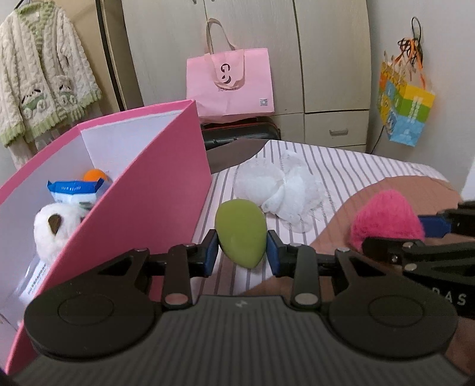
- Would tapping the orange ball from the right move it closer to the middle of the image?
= no
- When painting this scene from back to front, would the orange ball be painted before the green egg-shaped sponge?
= yes
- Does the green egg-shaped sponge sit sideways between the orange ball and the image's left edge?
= no
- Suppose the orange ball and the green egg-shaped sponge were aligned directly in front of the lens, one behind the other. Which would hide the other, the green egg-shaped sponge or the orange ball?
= the green egg-shaped sponge
